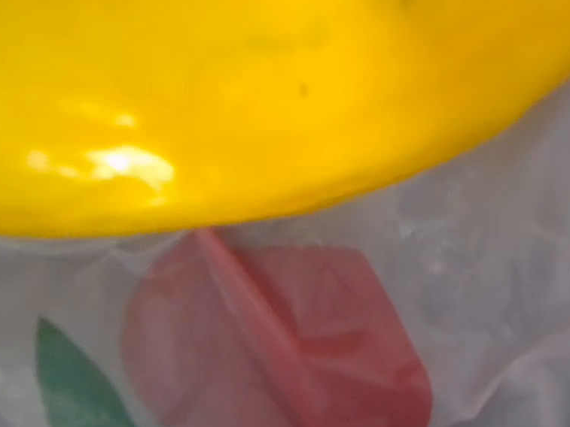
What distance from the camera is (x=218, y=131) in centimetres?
5.7

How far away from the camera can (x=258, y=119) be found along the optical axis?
0.185 ft

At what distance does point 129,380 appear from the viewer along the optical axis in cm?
9.8

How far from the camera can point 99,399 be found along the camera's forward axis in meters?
0.099

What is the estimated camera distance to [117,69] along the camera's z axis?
0.190ft

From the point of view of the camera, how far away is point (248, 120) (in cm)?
5.6

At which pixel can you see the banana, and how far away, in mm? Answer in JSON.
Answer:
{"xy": [181, 79], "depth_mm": 57}

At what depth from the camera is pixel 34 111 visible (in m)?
0.059
